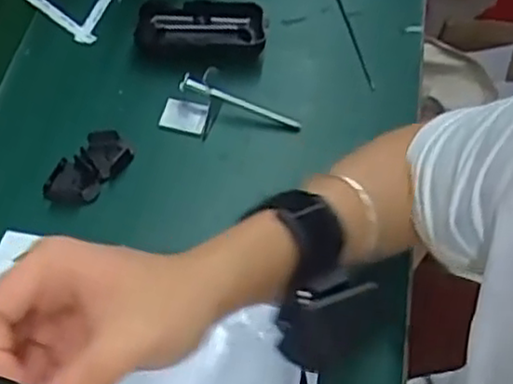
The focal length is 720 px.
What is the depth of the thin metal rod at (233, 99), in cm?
56.6
